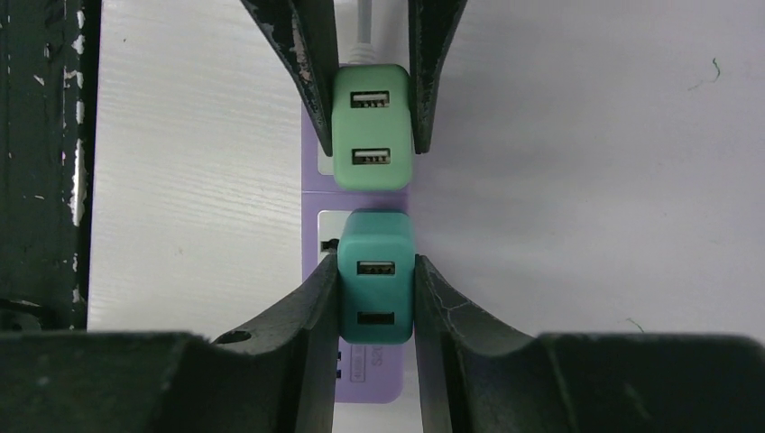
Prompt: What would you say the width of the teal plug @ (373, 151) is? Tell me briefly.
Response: The physical width of the teal plug @ (373, 151) comes out to 2.5cm.

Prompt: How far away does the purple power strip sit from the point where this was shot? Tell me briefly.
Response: From the lens, the purple power strip is about 18.6cm away.

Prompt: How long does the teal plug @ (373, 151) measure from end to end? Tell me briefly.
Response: Lengthwise, the teal plug @ (373, 151) comes in at around 3.9cm.

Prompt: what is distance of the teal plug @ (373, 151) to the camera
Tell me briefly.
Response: Relative to the camera, the teal plug @ (373, 151) sits at a depth of 12.6cm.

